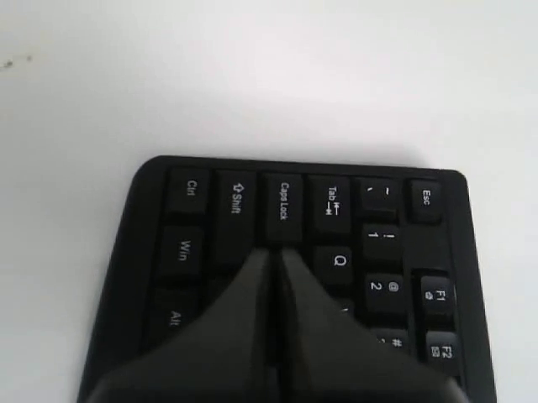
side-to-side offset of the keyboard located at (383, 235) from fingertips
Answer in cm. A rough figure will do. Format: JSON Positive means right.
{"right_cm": 4}
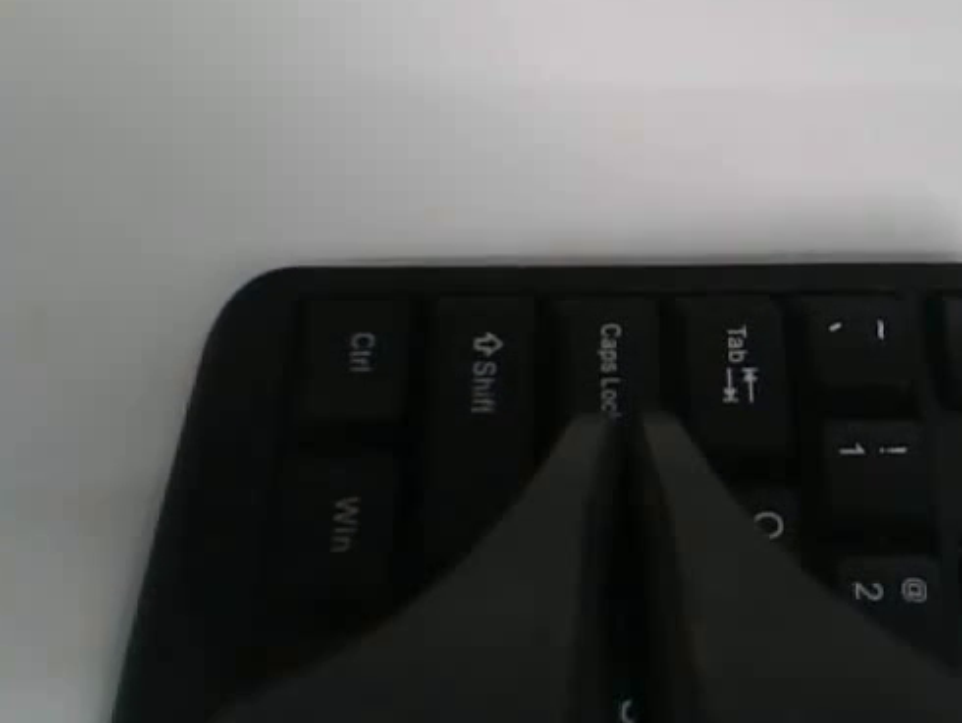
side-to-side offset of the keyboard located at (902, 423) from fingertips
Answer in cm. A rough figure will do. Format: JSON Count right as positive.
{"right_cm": 4}
